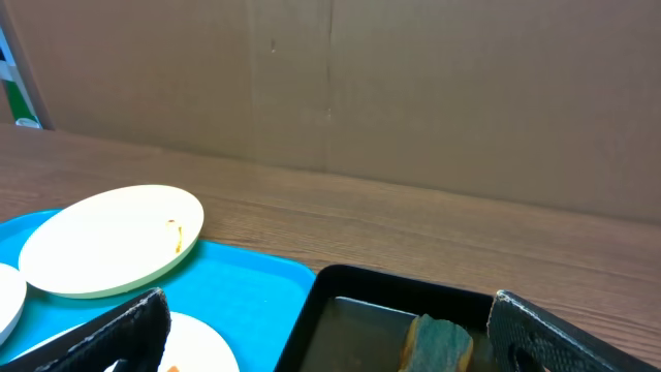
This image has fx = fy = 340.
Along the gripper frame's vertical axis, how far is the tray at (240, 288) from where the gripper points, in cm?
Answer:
down 17.6
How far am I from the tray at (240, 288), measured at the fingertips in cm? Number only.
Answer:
28.5
